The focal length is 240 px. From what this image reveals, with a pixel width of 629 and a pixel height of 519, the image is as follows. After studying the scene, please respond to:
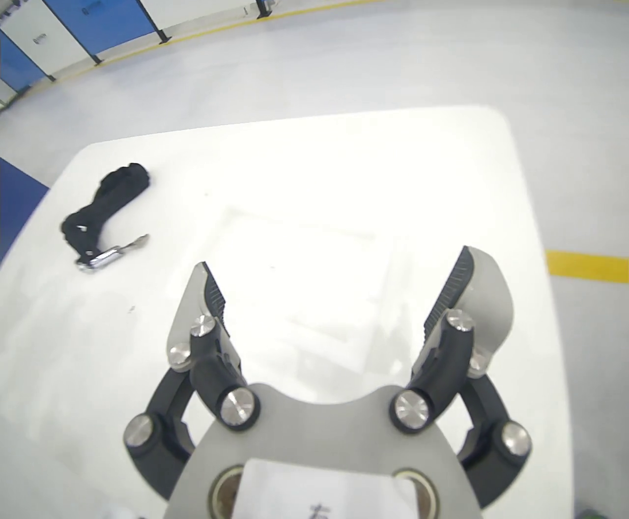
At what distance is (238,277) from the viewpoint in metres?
0.311

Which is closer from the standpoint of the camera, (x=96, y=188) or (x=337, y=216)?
(x=337, y=216)

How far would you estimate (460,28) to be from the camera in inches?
62.38

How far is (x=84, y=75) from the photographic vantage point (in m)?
3.005

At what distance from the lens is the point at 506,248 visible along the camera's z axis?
0.264 metres

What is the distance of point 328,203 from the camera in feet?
1.113

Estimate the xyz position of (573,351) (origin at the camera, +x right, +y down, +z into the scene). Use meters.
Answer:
(0.759, 0.314, 0.682)

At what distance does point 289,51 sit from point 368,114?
207.1cm

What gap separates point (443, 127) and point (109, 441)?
62.5 cm

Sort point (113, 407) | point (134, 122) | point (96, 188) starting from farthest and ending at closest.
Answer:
point (134, 122)
point (96, 188)
point (113, 407)

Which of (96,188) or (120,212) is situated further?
(96,188)

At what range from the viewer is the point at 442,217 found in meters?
0.297

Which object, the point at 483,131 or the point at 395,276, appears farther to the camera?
the point at 483,131

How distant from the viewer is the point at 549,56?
4.327ft

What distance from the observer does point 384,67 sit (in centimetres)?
154.2

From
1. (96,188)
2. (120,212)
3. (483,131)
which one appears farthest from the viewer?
(96,188)

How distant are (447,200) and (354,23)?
2.424 meters

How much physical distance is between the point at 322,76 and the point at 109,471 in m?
2.044

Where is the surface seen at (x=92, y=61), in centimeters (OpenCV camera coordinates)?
(-348.1, -279.0, 303.6)

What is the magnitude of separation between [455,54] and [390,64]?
413 millimetres

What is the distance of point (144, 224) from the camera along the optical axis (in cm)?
39.5

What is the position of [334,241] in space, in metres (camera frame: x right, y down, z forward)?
(0.015, -0.010, 0.309)

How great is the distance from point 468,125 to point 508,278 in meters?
0.249
